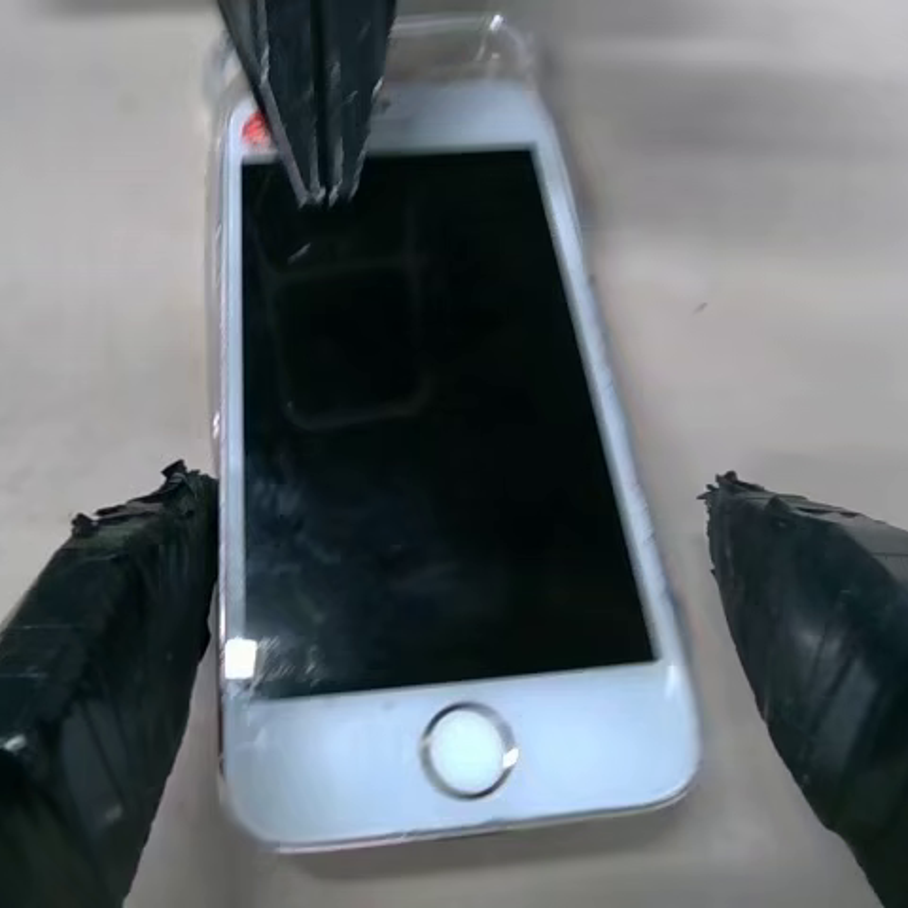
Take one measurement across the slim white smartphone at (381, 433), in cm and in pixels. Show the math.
True size ~ 5.6 cm
Edge pixels: (218, 455), (619, 401)
Size in pixels = sqrt((619 - 218)**2 + (455 - 401)**2) = 405 px
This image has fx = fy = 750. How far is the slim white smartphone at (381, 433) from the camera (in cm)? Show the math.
Distance from the camera = focal length * true size / size in pixels = 750 * 5.6 / 405 = 10.4 cm
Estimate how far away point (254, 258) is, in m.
0.109
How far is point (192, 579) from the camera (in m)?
0.087
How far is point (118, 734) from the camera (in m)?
0.066
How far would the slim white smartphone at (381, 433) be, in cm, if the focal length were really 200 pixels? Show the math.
Distance from the camera = focal length * true size / size in pixels = 200 * 5.6 / 405 = 2.8 cm
